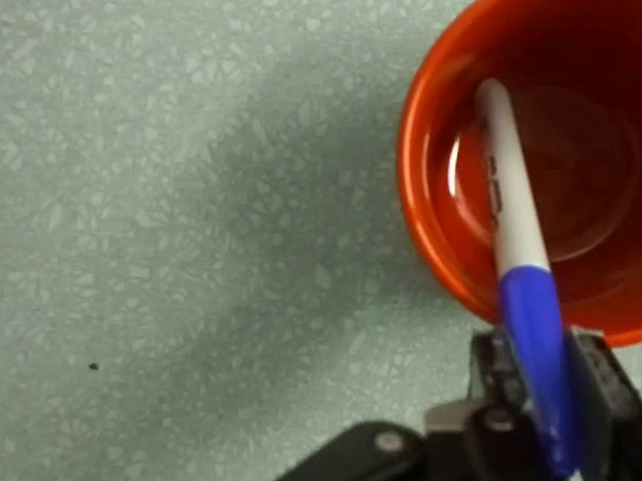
(1) Find the depth of the surface at (65, 354).
[a] 0.419 m
[b] 0.278 m
Solution: b
(2) Please compute the straight-line distance between the surface at (183, 205) and the surface at (606, 228).
[a] 0.254 m
[b] 0.076 m
[c] 0.139 m
Solution: c
(3) Say the depth of the surface at (1, 344).
[a] 0.196 m
[b] 0.096 m
[c] 0.137 m
[d] 0.280 m
Solution: d
(4) Is the surface at (641, 463) further back in the scene than the surface at (390, 406)?
[a] No
[b] Yes
Solution: a
(5) Checking: how far is the surface at (183, 205) from my camera right now?
[a] 0.272 m
[b] 0.064 m
[c] 0.562 m
[d] 0.132 m
Solution: a
(6) From this vantage point, how far off is the surface at (606, 228)?
[a] 0.375 m
[b] 0.238 m
Solution: b
(7) Need depth of the surface at (297, 315) from the camera.
[a] 0.137 m
[b] 0.268 m
Solution: b
